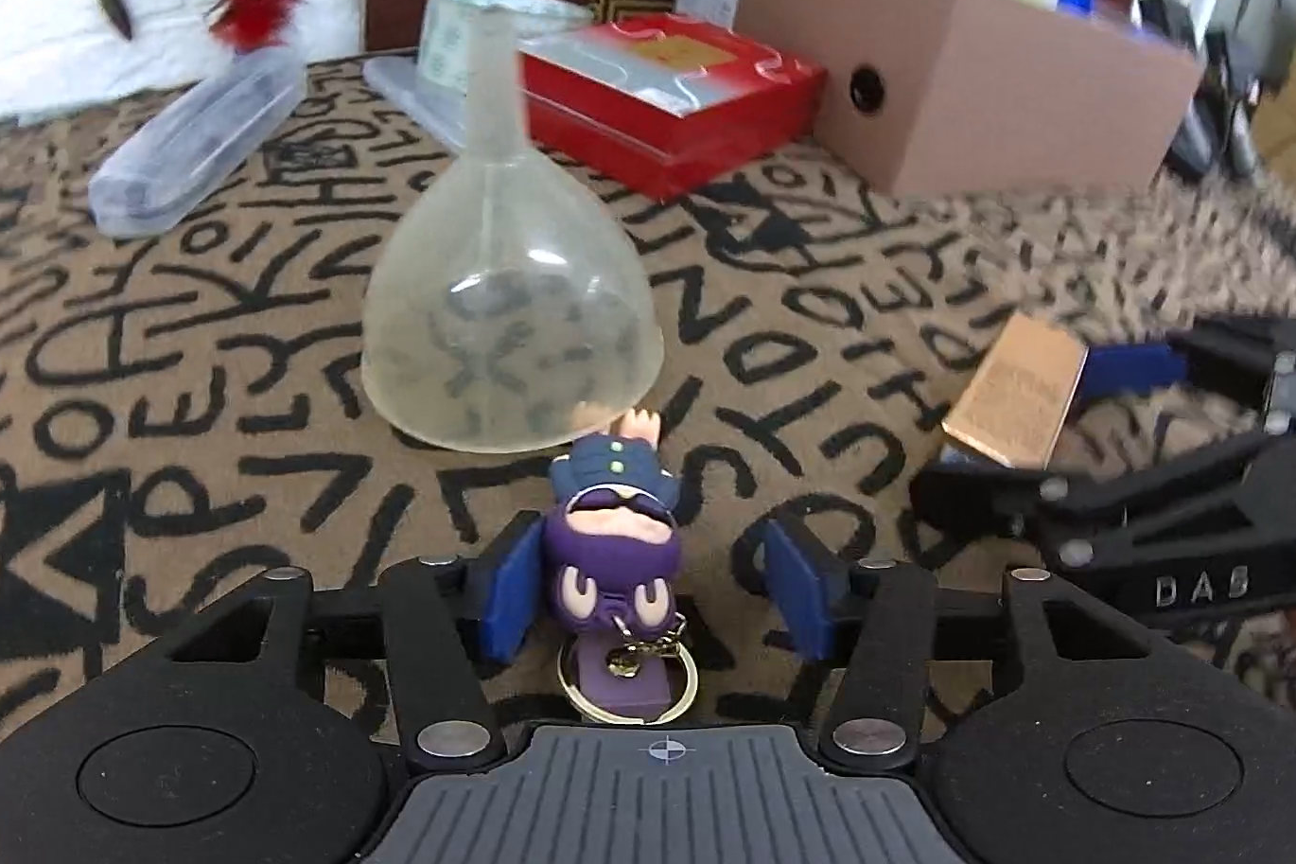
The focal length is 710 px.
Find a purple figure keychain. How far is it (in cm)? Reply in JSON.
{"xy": [609, 534], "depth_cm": 12.5}
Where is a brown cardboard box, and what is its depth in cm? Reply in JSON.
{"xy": [1003, 94], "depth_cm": 30.5}
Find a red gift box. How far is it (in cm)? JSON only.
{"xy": [661, 102], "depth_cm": 26.2}
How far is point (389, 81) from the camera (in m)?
0.329
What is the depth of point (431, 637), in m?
0.078
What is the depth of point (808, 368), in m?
0.223
